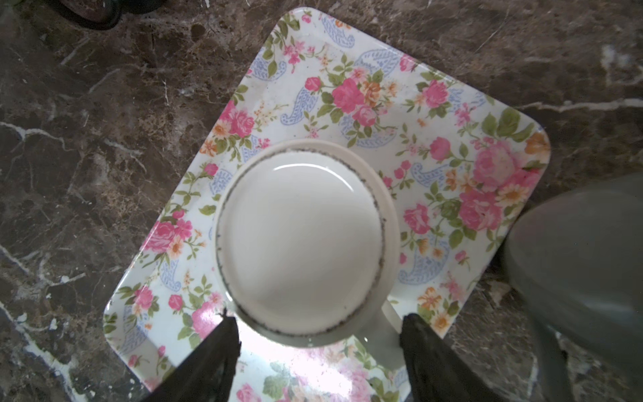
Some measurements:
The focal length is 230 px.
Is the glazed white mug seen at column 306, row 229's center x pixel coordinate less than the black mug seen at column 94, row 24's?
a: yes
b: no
b
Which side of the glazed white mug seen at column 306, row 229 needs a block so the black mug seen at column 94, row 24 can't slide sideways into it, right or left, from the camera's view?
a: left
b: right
a
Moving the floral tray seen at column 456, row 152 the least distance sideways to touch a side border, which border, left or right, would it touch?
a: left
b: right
b
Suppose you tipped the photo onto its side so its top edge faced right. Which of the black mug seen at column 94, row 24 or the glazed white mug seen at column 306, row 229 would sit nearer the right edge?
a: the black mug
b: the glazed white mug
a
